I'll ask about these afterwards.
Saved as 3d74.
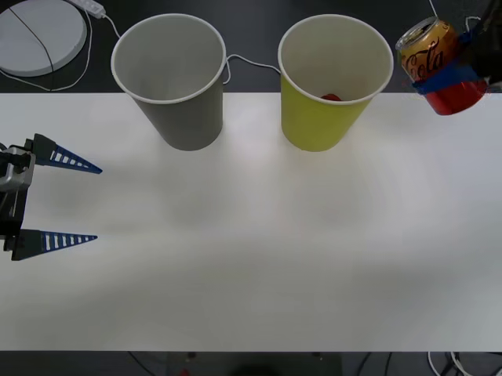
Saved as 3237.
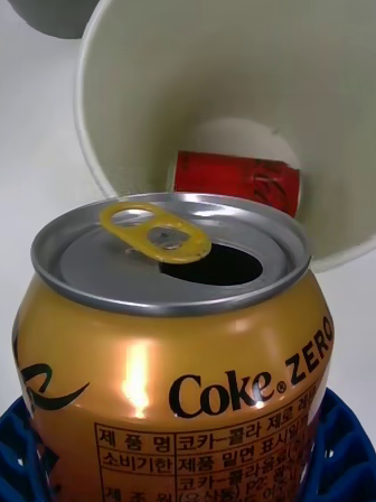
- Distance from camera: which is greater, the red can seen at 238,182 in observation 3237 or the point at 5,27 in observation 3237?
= point at 5,27 in observation 3237
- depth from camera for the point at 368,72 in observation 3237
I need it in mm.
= 291
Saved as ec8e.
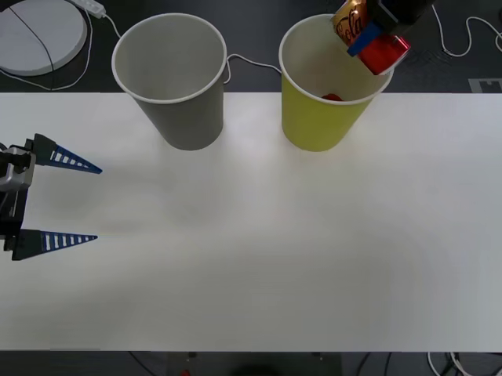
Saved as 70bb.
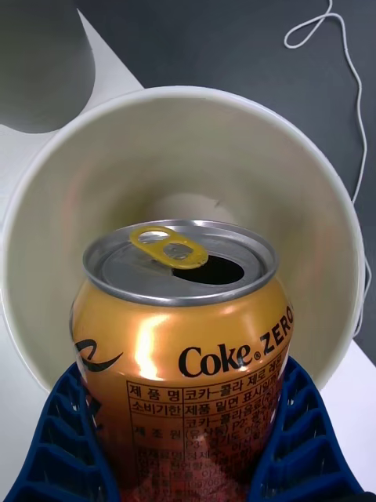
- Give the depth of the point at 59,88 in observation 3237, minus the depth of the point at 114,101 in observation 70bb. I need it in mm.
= 342
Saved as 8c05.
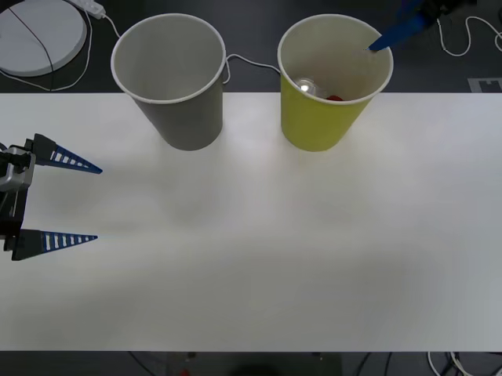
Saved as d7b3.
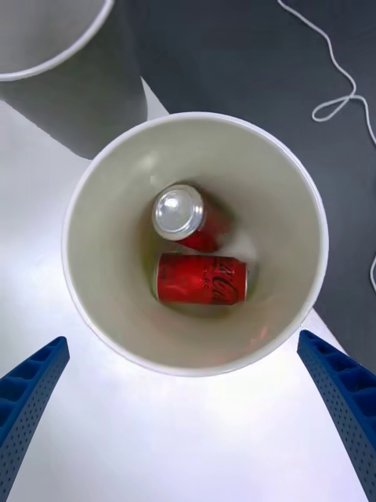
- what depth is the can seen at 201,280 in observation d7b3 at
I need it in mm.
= 352
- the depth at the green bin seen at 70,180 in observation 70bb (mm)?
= 201
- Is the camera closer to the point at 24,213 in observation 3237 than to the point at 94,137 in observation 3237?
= No
